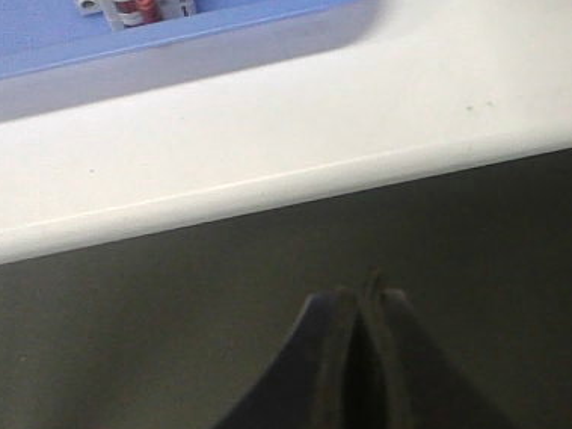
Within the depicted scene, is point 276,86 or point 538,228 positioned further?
point 538,228

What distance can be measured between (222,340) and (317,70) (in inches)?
32.26

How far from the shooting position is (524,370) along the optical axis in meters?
1.053

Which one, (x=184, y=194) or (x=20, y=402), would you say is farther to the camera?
(x=20, y=402)

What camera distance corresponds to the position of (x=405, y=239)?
1.106 m

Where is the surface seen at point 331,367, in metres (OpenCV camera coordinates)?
(0.006, 0.019, 0.094)

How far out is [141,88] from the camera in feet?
1.272

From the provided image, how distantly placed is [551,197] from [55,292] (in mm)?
779

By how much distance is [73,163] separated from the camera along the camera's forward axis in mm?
373

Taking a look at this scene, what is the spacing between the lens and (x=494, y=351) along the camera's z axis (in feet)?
3.515

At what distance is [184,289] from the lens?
118.7cm

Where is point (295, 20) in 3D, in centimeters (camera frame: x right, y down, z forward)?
(0.5, -10.5, 39.6)

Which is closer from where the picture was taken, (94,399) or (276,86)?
(276,86)

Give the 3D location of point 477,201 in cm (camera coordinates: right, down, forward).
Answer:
(28.3, -1.8, 107.5)

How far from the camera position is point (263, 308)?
45.77 inches

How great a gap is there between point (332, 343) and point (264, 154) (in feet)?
0.882

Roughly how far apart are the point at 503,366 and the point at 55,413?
0.657 m

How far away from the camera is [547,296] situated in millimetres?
1089

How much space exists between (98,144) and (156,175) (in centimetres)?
3.6

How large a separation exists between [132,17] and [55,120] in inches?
2.55

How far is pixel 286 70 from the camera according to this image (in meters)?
0.385
